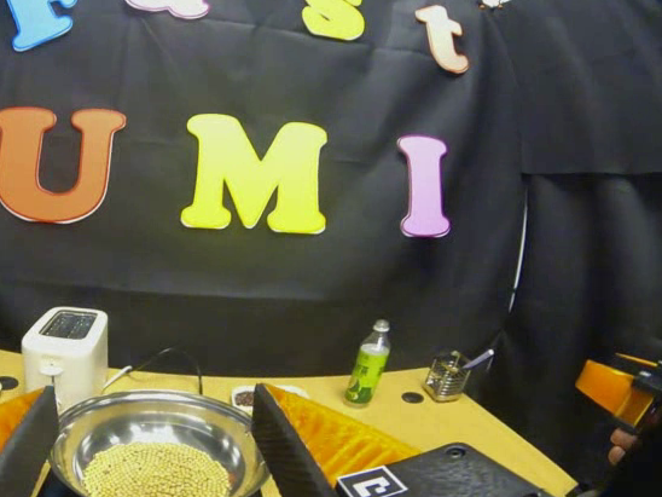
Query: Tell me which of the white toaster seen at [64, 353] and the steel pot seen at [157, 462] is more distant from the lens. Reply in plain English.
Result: The white toaster, by depth.
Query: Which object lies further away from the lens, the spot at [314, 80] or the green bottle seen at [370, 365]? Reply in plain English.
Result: The spot at [314, 80] is further away.
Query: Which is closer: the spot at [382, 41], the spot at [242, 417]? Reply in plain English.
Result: The spot at [242, 417], by the look of it.
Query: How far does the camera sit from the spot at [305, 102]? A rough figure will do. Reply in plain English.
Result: Around 90 cm.
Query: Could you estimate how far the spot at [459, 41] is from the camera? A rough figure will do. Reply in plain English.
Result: I'd estimate 107 cm.
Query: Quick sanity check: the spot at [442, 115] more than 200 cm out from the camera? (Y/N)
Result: N
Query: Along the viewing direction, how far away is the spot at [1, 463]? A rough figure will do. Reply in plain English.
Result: Roughly 6 cm from the viewpoint.
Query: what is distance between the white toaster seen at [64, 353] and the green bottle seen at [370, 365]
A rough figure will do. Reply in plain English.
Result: 52 cm or so.
